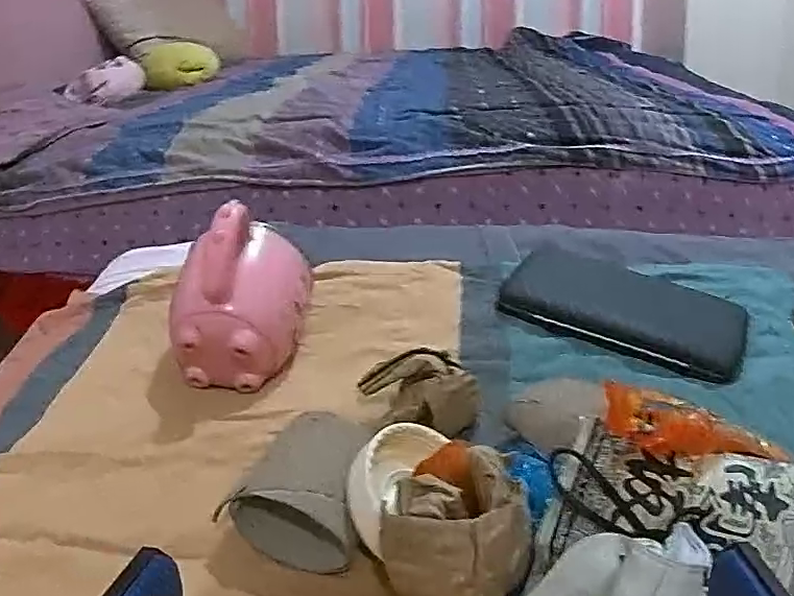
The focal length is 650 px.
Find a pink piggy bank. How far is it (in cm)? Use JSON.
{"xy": [239, 313], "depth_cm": 31.0}
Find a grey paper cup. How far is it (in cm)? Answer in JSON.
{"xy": [296, 508], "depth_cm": 21.7}
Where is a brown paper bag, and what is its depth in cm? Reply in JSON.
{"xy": [458, 534], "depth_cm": 18.5}
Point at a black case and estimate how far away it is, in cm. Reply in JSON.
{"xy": [625, 324], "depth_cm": 36.5}
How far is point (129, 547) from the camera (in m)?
0.234
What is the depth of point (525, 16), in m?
2.457
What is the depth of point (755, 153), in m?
0.891
